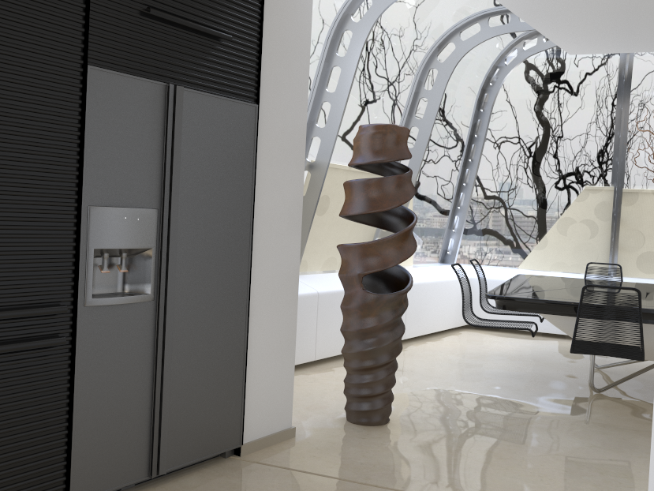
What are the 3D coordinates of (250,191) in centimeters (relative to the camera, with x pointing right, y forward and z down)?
(-39, 352, -27)

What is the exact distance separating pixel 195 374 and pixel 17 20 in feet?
5.59

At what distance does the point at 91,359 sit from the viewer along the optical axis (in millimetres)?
2819

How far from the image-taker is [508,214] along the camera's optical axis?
8.52m

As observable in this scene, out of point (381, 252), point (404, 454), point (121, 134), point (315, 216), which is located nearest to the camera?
point (121, 134)

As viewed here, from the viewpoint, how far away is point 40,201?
8.49 ft

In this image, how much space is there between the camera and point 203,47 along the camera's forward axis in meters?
3.22

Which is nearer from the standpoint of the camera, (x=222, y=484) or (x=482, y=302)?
(x=222, y=484)

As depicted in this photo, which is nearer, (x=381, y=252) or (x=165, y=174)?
(x=165, y=174)

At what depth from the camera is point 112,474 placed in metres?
2.94

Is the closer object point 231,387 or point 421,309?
point 231,387

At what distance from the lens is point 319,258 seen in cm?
656

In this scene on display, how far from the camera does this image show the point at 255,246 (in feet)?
11.8

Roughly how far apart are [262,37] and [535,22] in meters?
3.02

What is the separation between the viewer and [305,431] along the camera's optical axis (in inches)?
161

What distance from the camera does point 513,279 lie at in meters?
6.55

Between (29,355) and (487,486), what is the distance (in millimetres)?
2175

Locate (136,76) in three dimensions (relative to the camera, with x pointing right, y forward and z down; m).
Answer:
(-0.80, 2.91, -0.71)

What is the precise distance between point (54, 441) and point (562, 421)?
323 centimetres

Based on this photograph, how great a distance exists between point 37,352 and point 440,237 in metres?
6.58

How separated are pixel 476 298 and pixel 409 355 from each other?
2.06 meters

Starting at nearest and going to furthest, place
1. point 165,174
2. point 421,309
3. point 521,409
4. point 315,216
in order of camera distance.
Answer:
point 165,174 → point 521,409 → point 315,216 → point 421,309

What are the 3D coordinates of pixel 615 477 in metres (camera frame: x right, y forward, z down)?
(1.47, 3.62, 1.18)
